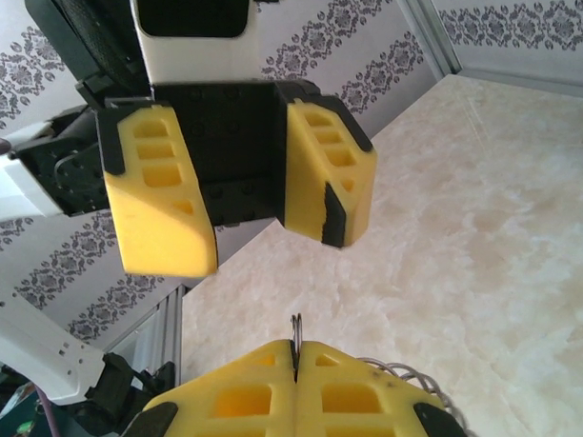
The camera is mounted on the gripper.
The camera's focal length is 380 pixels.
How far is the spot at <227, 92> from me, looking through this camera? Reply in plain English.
The spot at <227, 92> appears at a camera distance of 160 millimeters.
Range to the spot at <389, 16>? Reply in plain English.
The spot at <389, 16> lies at roughly 694 millimeters from the camera.
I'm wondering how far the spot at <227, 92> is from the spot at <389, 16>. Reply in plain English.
distance from the spot at <389, 16> to the spot at <227, 92> is roughly 659 millimeters
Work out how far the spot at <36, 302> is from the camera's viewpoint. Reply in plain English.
Along the camera's viewing axis, the spot at <36, 302> is 776 millimeters out.
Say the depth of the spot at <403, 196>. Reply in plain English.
The depth of the spot at <403, 196> is 562 millimeters.
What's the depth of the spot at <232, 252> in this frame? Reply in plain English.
The distance from the camera to the spot at <232, 252> is 827 millimeters.
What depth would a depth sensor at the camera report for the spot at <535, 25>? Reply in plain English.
From the lens, the spot at <535, 25> is about 505 millimeters away.
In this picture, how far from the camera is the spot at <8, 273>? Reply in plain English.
The range from the camera to the spot at <8, 273> is 735 millimeters.
